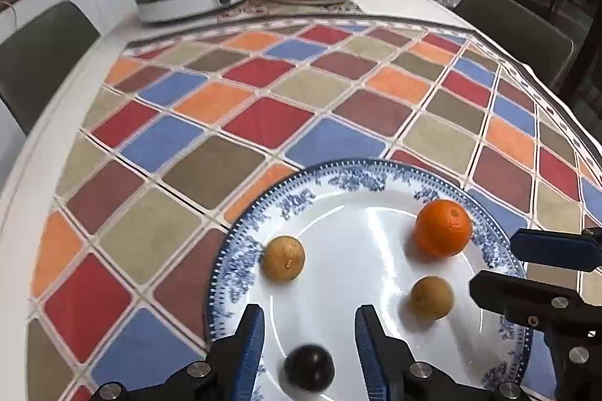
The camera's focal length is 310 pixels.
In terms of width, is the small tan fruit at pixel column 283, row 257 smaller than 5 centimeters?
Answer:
Yep.
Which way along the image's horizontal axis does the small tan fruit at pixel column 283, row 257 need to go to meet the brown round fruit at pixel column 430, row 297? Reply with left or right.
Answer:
Right.
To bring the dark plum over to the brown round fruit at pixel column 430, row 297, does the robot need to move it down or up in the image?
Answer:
Up.
